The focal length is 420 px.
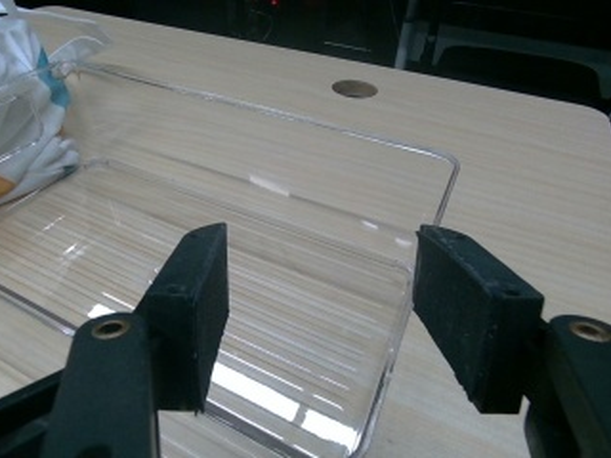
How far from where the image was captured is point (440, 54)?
3.531 ft

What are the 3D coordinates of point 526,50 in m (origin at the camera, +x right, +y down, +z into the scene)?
(0.563, -0.457, 1.082)

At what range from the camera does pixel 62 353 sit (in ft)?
0.629

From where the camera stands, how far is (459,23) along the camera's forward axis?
1.021 metres

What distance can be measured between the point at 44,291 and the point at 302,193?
0.172m

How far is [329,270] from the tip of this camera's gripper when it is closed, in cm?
13.4

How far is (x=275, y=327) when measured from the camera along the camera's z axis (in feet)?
0.698

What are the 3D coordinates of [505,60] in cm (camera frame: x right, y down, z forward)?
(50.0, -42.5, 106.2)

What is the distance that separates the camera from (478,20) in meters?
1.004

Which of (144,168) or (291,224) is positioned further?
(144,168)

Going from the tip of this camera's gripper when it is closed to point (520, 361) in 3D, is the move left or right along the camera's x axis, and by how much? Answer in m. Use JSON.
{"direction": "right", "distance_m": 0.034}

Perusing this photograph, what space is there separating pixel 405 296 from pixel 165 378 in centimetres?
18.0

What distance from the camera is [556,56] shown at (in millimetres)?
1069

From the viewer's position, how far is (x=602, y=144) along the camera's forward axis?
15.22 inches

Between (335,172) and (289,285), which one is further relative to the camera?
(335,172)

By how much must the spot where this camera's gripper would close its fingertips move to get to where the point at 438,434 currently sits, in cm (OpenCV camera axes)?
(5.3, 8.0, 6.5)

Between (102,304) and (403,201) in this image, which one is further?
(403,201)

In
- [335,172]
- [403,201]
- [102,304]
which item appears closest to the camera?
[102,304]

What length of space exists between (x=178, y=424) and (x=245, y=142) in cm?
23.8

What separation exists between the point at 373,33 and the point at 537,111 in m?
1.121

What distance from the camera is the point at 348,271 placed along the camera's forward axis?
245 mm

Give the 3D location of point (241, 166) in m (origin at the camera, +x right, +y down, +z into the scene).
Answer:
(-0.050, -0.048, 0.323)

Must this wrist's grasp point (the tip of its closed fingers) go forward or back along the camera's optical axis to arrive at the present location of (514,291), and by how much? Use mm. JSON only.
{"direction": "back", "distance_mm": 39}

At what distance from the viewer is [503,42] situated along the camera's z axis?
3.559 feet

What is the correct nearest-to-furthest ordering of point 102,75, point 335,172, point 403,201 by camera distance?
point 403,201
point 335,172
point 102,75

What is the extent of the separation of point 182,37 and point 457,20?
744 mm

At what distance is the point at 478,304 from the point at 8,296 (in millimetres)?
237
